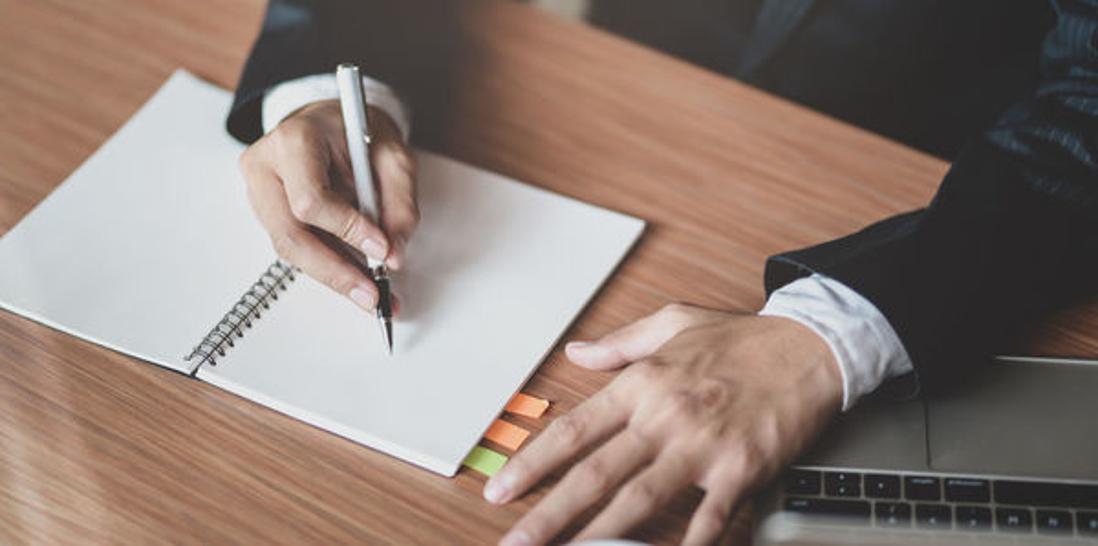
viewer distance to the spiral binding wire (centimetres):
65.7
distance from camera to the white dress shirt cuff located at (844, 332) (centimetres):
64.2
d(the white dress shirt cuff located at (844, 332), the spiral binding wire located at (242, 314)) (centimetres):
27.5
